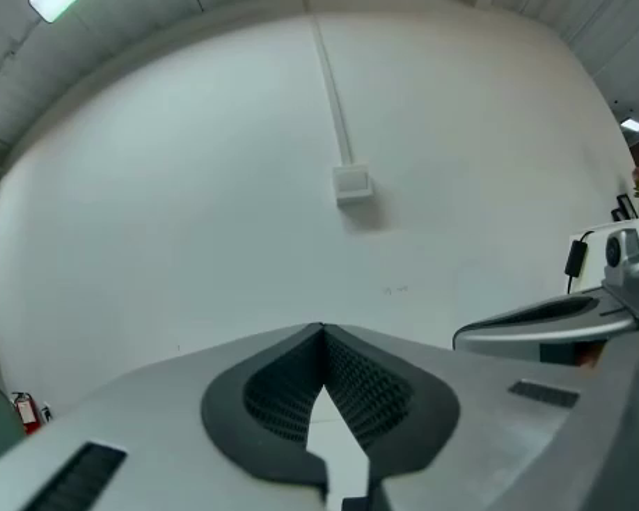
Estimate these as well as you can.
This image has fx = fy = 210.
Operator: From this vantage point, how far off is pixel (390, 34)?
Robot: 521 millimetres
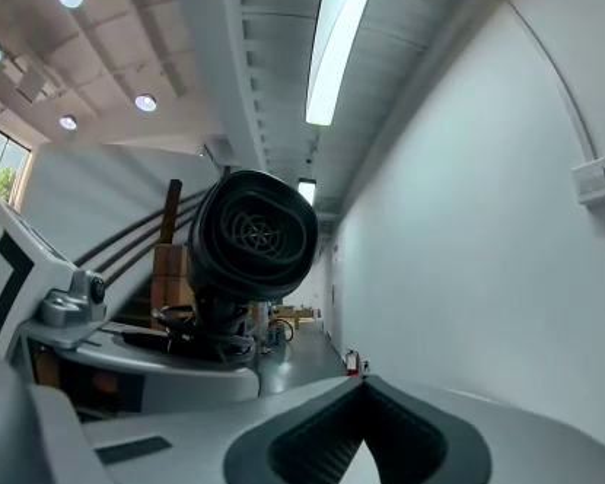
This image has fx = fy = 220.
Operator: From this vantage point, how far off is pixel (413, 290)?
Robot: 1037 millimetres
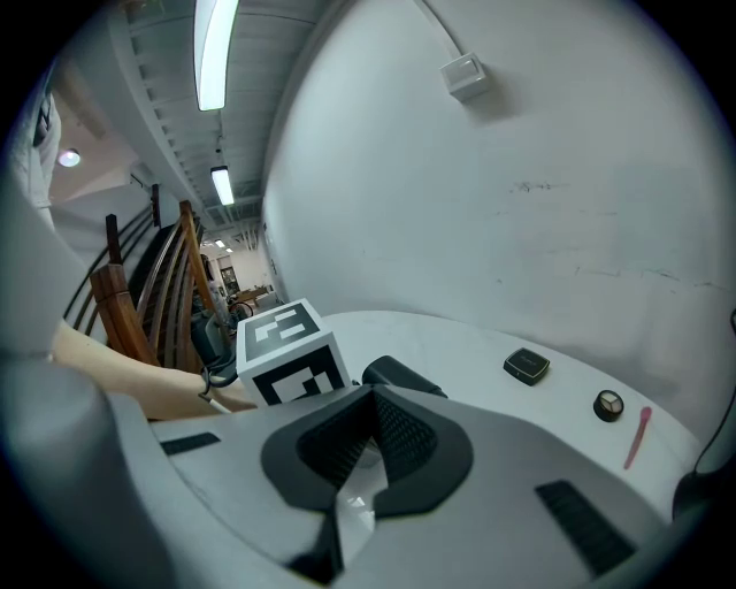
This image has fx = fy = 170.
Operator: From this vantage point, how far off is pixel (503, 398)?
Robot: 210 millimetres
